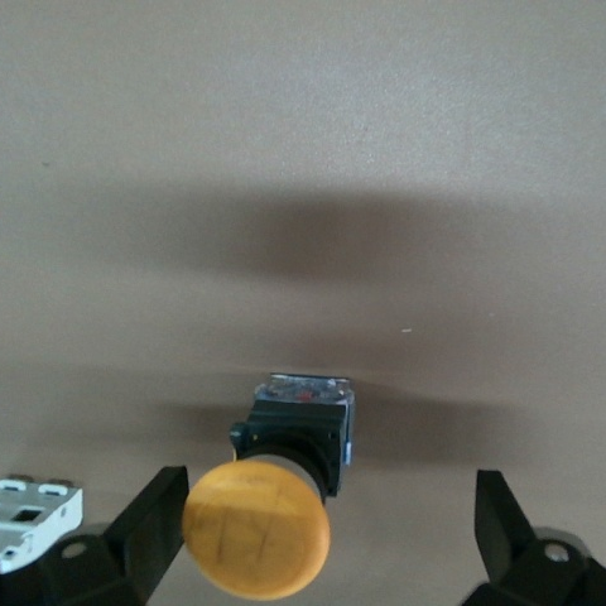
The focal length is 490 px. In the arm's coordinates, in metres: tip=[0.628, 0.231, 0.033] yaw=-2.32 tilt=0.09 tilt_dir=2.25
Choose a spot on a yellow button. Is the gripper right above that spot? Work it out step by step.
Yellow button: at (255, 524)
Going straight down, the gripper lands at: (337, 482)
Offset right in the picture ~ -0.018 m
Offset up in the picture ~ 0.013 m (measured parallel to the ground, though from here the point appears below the landing spot)
Picture right, in the arm's axes = (cos(yaw), sin(yaw)) = (cos(-2.32), sin(-2.32)) = (-0.681, -0.732)
Picture up, in the arm's axes = (-sin(yaw), cos(yaw)) = (0.732, -0.681)
Move = offset right * picture right + offset up * picture up = -0.018 * (-0.681, -0.732) + 0.013 * (0.732, -0.681) = (0.022, 0.004) m
New position = tip + move = (0.628, 0.231) + (0.022, 0.004) = (0.650, 0.235) m
Length of the move = sqrt(0.022**2 + 0.004**2) = 0.022 m
Lined up (within 0.02 m)? 0.022 >= 0.02, so no
